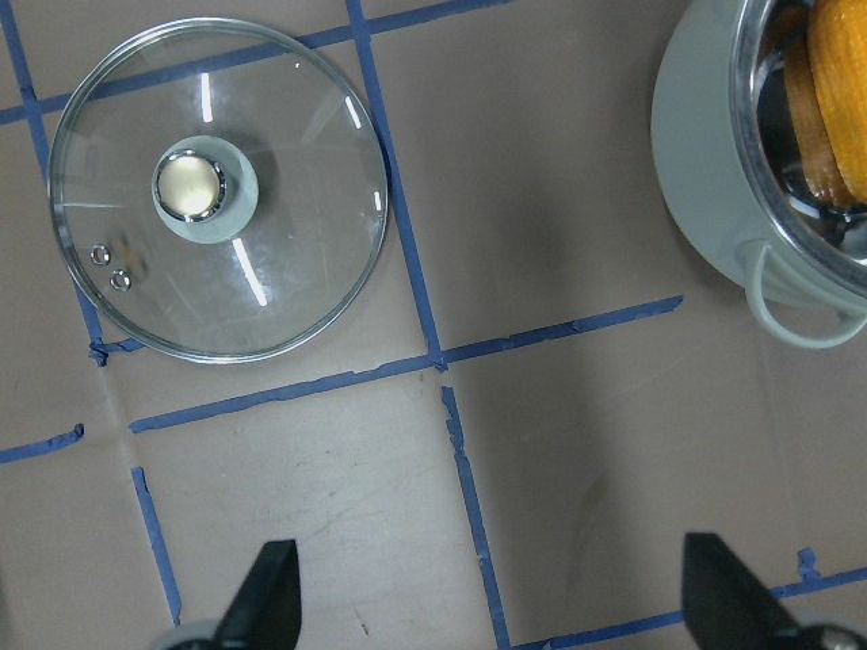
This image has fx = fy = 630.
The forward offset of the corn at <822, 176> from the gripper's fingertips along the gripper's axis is 249mm.
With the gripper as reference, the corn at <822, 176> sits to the right.
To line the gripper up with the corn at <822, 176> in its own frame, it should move 232mm right and 127mm up.
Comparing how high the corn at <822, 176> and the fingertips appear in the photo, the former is higher.
